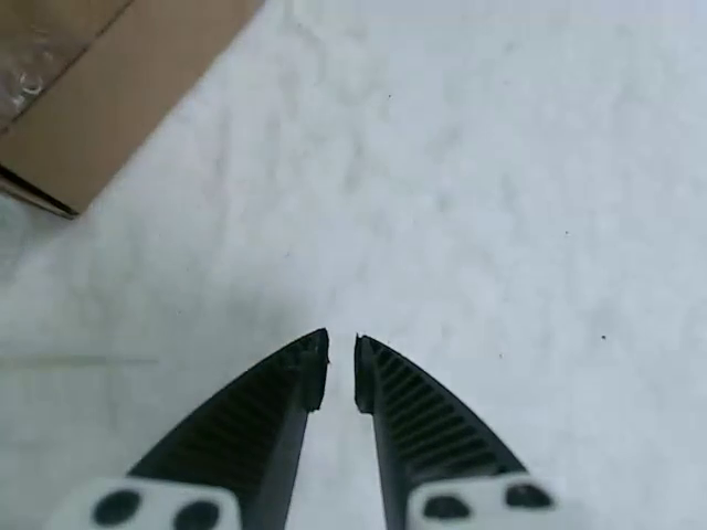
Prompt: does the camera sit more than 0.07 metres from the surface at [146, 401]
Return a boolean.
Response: True

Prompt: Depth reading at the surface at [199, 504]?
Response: The range from the camera to the surface at [199, 504] is 0.07 metres.

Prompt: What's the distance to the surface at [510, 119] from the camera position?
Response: The camera is separated from the surface at [510, 119] by 0.19 metres.

